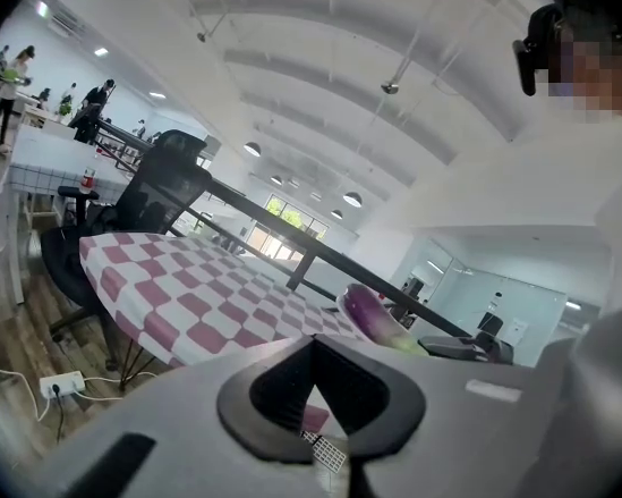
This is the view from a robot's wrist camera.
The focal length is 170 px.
Check whether the distance from the camera to the table at (190, 285) is below 0.9 ft.
no

Depth-wise, which is further back, the black office chair at (161, 194) or point (313, 153)?
point (313, 153)

Please compute the straight-line distance between the table at (190, 285) and the black office chair at (161, 194). Give it in feet.
2.3 ft

depth check: point (384, 196) vs point (414, 185), which is farther
point (384, 196)

What's the z-distance of point (338, 199) from the camera (feet)?
20.4 ft

Give me the depth of point (414, 192). Give it in feet.
12.9 ft

